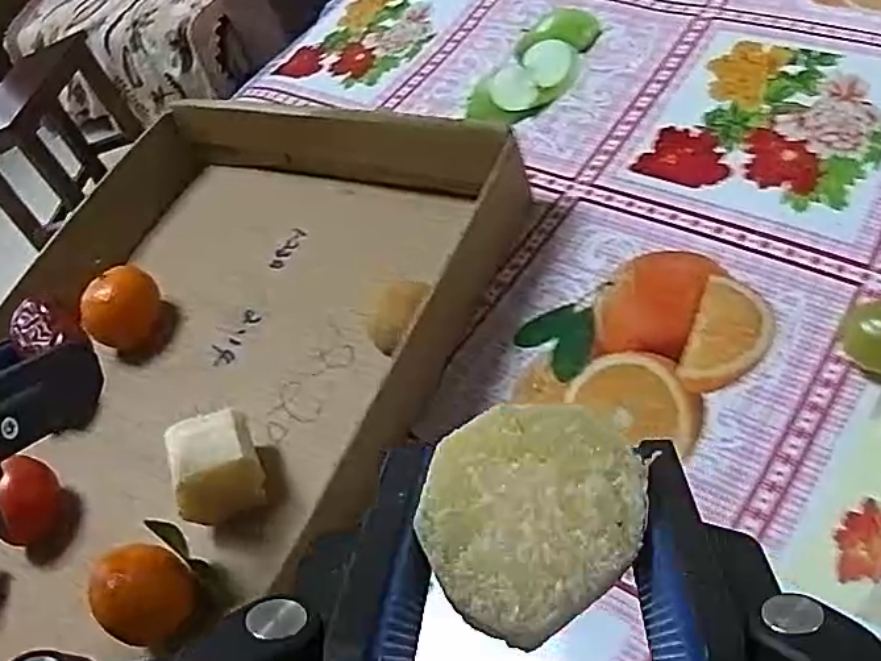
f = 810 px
[INFO] the pale fruit slice @ (537, 499)–the cardboard tray @ (266, 220) distance: 28.4 cm
[INFO] the pale yellow fruit chunk @ (215, 469) distance to camera: 23.6 cm
[INFO] the pale fruit slice @ (537, 499) observed depth: 10.0 cm
[INFO] the pale fruit slice @ (537, 499) est. width: 3.1 cm
